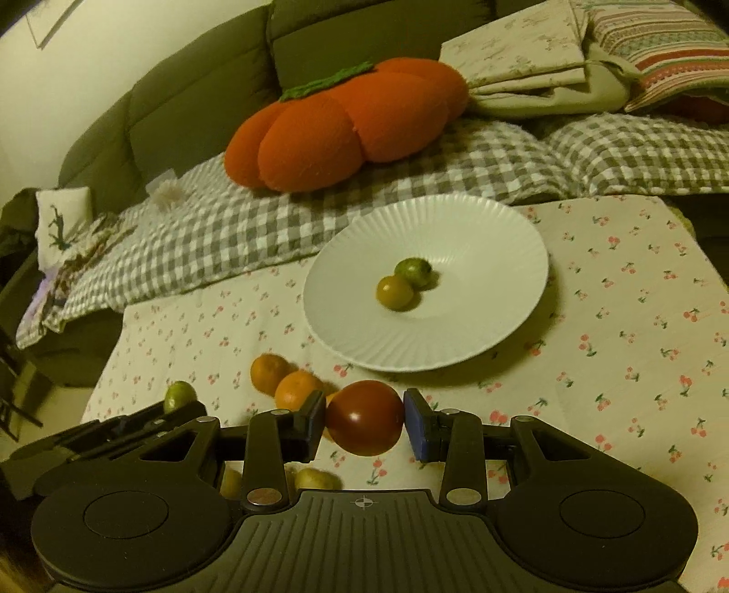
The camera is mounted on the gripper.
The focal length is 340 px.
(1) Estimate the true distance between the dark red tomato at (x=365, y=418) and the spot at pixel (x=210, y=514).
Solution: Roughly 80 millimetres.
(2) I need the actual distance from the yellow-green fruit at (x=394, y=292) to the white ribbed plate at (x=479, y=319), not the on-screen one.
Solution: Roughly 78 millimetres.
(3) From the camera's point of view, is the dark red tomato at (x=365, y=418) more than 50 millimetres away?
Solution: Yes.
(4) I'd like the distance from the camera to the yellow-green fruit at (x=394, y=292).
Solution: Roughly 290 millimetres.
